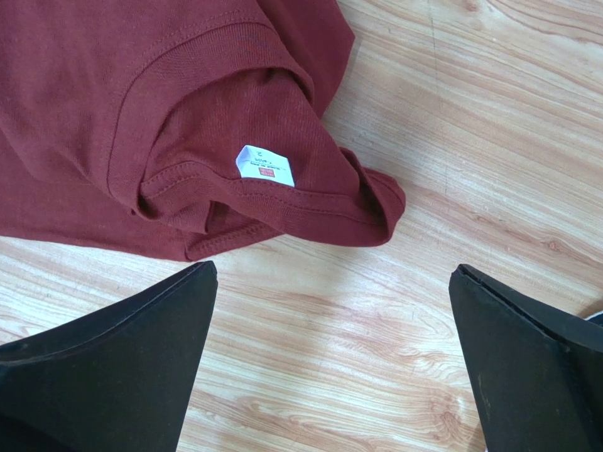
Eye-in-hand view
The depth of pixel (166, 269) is 272 millimeters.
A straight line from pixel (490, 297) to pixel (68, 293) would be 268 millimeters long.
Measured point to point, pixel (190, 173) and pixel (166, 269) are 88 millimeters apart.
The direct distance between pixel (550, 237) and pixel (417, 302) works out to 97 millimeters.
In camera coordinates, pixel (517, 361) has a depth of 91 millimeters.
